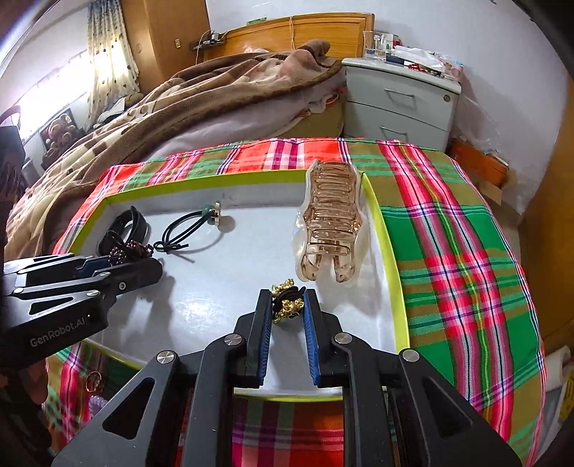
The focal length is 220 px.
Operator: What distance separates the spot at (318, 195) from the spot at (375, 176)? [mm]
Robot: 116 mm
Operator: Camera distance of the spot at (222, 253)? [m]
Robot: 0.159 m
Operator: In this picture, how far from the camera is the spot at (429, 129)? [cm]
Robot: 52.3 cm
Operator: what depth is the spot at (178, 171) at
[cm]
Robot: 24.3 cm
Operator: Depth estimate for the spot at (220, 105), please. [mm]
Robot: 430 mm
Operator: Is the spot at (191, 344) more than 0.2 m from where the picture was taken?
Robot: No
